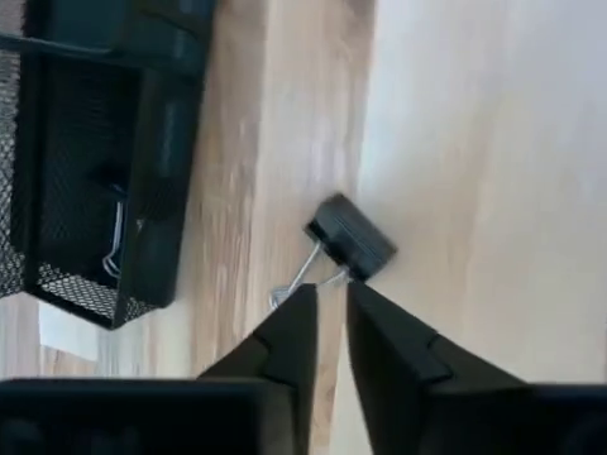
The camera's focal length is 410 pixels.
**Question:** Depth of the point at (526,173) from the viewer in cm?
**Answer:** 14

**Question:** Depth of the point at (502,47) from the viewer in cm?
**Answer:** 14

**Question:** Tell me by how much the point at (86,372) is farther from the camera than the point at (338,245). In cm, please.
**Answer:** 6

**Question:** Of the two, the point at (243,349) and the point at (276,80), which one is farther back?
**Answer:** point at (276,80)

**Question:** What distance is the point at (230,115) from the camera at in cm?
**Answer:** 17

